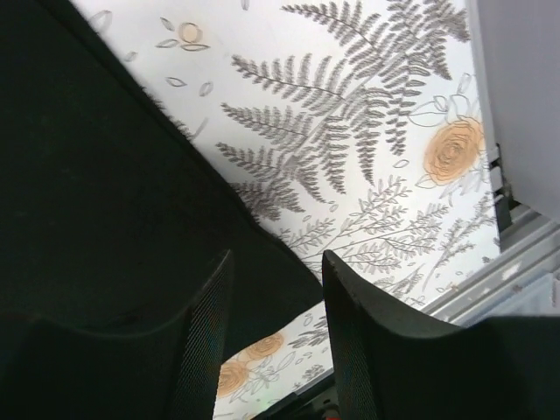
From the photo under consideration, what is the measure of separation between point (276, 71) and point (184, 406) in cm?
12.9

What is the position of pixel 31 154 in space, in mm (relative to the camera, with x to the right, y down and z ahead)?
(-98, -24, 134)

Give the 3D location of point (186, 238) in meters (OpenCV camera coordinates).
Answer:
(-0.048, 0.013, 0.176)

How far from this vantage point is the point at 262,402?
0.272 metres

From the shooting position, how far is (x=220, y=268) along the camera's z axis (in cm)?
12.0

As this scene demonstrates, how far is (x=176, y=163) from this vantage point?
15.5 centimetres

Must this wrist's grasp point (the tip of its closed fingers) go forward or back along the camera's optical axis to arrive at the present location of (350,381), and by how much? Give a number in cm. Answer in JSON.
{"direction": "back", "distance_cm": 5.9}

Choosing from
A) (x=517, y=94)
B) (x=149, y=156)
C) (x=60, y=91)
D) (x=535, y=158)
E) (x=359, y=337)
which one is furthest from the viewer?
(x=535, y=158)

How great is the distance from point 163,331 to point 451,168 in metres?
0.202

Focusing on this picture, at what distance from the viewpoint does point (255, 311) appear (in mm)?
217

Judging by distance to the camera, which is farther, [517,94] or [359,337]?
[517,94]

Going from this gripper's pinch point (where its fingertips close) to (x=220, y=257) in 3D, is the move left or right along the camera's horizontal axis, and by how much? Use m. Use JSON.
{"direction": "left", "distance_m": 0.022}

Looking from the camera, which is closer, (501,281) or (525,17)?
(525,17)

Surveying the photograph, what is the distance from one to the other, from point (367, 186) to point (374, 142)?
2.7 cm

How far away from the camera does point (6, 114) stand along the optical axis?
0.410ft

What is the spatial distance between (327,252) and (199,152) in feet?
0.240

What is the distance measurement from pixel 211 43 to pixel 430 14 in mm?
103

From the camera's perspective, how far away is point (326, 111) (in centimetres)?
16.6

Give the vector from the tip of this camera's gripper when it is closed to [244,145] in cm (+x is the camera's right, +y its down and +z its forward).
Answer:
(-1.5, -5.1, 1.2)

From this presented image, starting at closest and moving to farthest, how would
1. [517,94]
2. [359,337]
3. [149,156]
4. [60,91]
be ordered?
[359,337]
[60,91]
[149,156]
[517,94]

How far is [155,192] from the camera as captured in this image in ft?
0.521

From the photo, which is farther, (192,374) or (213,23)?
(213,23)

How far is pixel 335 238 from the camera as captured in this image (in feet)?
0.688

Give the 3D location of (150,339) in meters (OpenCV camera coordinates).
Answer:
(-0.022, 0.021, 0.057)

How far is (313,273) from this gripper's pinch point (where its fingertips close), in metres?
0.075

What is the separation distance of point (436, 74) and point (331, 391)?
0.826 ft

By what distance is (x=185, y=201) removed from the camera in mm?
166
